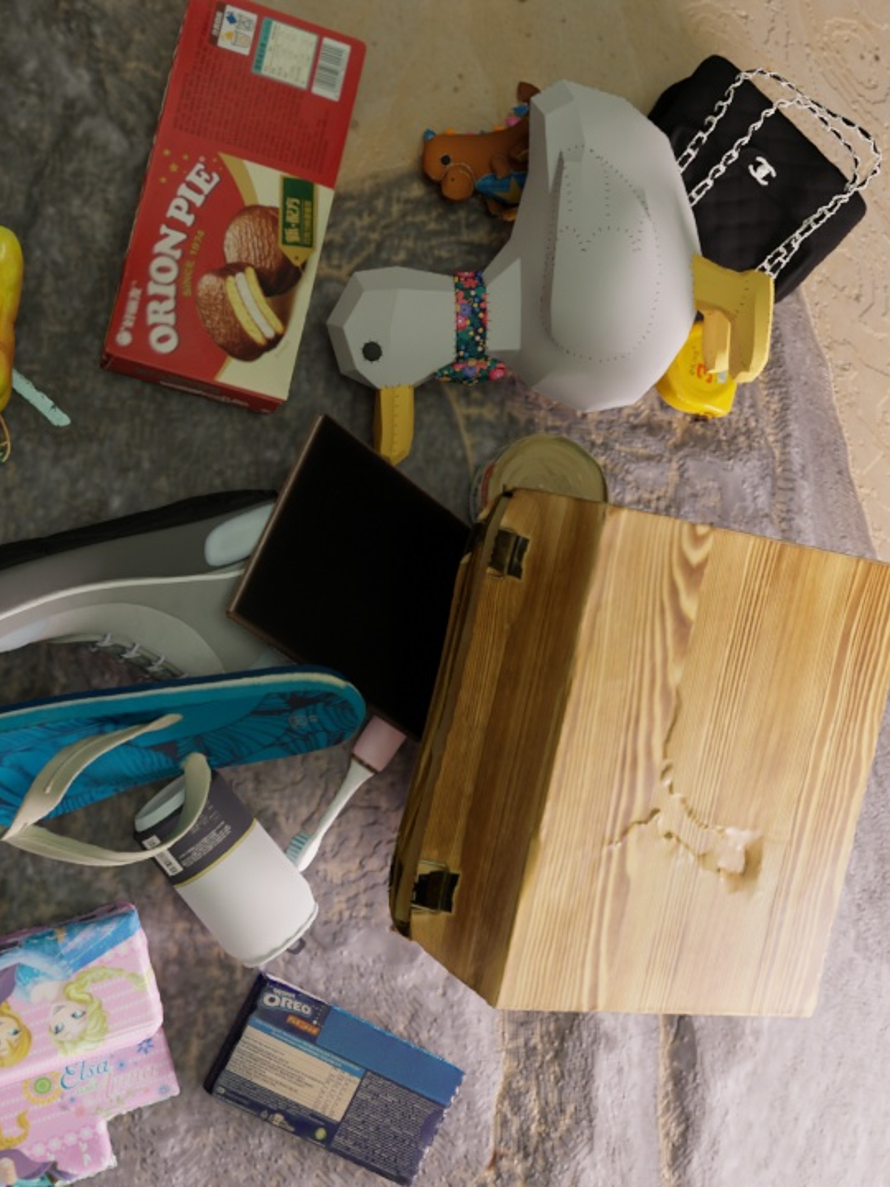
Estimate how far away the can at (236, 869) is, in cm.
92.3
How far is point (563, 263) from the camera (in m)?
0.876
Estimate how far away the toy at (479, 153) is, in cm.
100.0
